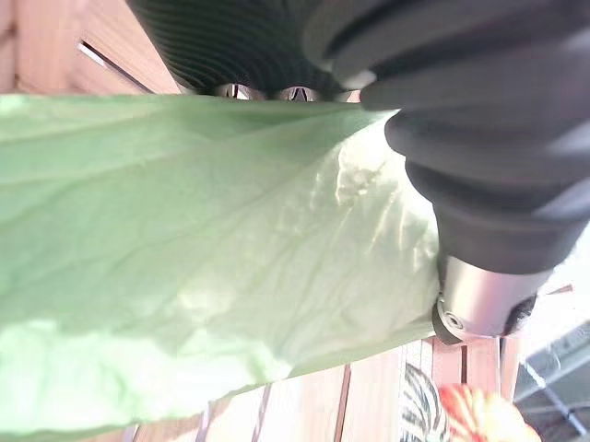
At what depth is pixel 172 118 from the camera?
4.34 inches

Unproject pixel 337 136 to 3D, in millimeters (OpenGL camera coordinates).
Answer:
(15, 43, -122)

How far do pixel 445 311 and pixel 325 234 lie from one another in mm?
59

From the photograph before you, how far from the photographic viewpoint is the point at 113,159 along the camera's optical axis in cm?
11.2

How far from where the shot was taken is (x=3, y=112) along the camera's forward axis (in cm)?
9.4

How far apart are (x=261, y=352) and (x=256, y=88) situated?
0.101 meters

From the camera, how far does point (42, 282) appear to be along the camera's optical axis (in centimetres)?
11.1

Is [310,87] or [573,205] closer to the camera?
[573,205]

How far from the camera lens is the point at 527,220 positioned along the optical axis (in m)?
0.068

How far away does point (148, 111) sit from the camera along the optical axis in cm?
10.9

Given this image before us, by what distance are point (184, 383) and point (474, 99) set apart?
0.130 meters

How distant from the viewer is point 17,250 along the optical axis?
0.106 metres

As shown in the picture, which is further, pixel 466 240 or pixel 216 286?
pixel 216 286

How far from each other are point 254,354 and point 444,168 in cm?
10.0

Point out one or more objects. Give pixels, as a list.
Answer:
- pale green leaf (194, 248)

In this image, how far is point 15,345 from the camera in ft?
0.345

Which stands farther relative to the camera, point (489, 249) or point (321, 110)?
point (321, 110)

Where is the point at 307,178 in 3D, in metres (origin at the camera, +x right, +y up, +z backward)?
(0.003, 0.028, -0.133)
